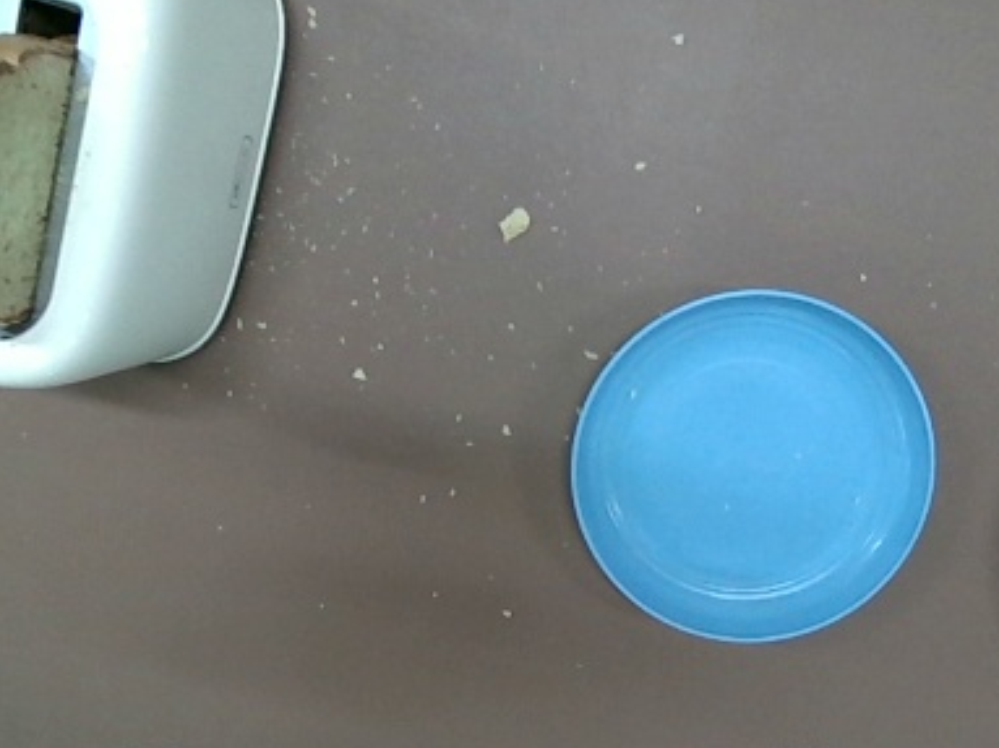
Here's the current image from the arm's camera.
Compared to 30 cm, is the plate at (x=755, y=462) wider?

no

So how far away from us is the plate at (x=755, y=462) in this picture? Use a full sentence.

The plate at (x=755, y=462) lies at roughly 57.0 cm from the camera.

